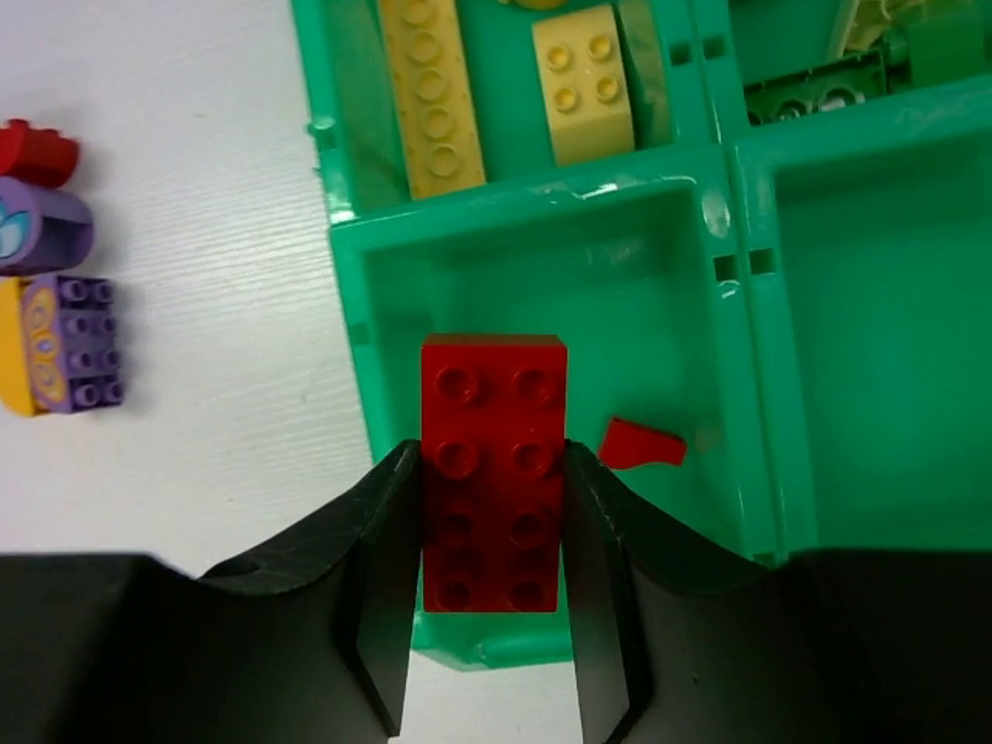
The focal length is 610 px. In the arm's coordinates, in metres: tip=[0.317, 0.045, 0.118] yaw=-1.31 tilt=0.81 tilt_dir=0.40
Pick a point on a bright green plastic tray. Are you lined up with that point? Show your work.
Bright green plastic tray: pixel (763, 293)
Going straight down, the gripper lands at: (490, 455)
Error right in the picture ≈ 0.071 m
Error up in the picture ≈ 0.041 m
Picture right, in the arm's axes = (cos(yaw), sin(yaw)) = (cos(-1.31), sin(-1.31)) = (0.258, -0.966)
Picture up, in the arm's axes = (-sin(yaw), cos(yaw)) = (0.966, 0.258)
Move = error right · picture right + error up · picture up = 0.071 · (0.258, -0.966) + 0.041 · (0.966, 0.258) = (0.058, -0.058) m
Goal = tip + move = (0.317, 0.045) + (0.058, -0.058) = (0.375, -0.013) m
Length of the move = √(0.058² + (-0.058)²) = 0.082 m
Lined up (within 0.02 m)? 0.082 ≥ 0.02, so no
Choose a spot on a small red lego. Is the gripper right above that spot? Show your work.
Small red lego: pixel (631, 445)
Going straight down, the gripper lands at: (490, 455)
Error right in the picture ≈ 0.040 m
Error up in the picture ≈ -0.015 m
Picture right, in the arm's axes = (cos(yaw), sin(yaw)) = (cos(-1.31), sin(-1.31)) = (0.258, -0.966)
Picture up, in the arm's axes = (-sin(yaw), cos(yaw)) = (0.966, 0.258)
Move = error right · picture right + error up · picture up = 0.040 · (0.258, -0.966) + (-0.015) · (0.966, 0.258) = (-0.004, -0.043) m
Goal = tip + move = (0.317, 0.045) + (-0.004, -0.043) = (0.313, 0.002) m
Length of the move = √((-0.004)² + (-0.043)²) = 0.043 m
Lined up (within 0.02 m)? 0.043 ≥ 0.02, so no
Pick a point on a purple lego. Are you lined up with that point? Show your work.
Purple lego: pixel (67, 310)
Going straight down, the gripper lands at: (490, 455)
Error right in the picture ≈ -0.207 m
Error up in the picture ≈ 0.043 m
Picture right, in the arm's axes = (cos(yaw), sin(yaw)) = (cos(-1.31), sin(-1.31)) = (0.258, -0.966)
Picture up, in the arm's axes = (-sin(yaw), cos(yaw)) = (0.966, 0.258)
Move = error right · picture right + error up · picture up = -0.207 · (0.258, -0.966) + 0.043 · (0.966, 0.258) = (-0.012, 0.211) m
Goal = tip + move = (0.317, 0.045) + (-0.012, 0.211) = (0.305, 0.256) m
Length of the move = √((-0.012)² + 0.211²) = 0.211 m
Lined up (within 0.02 m)? 0.211 ≥ 0.02, so no
